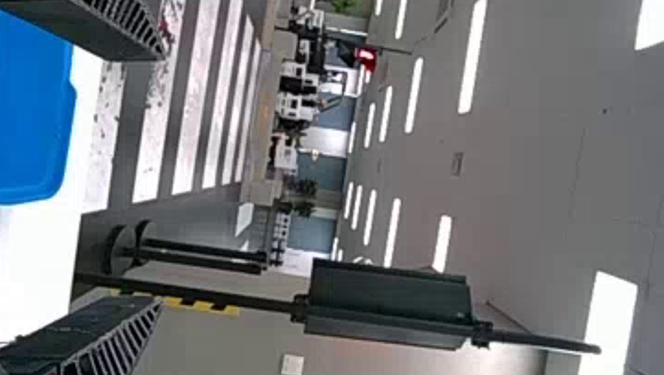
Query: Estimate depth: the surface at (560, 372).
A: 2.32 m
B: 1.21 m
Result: A: 2.32 m
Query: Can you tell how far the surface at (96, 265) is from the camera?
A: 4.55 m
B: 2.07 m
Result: B: 2.07 m
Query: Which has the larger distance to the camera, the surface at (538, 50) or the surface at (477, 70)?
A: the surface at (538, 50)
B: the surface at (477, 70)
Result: B: the surface at (477, 70)
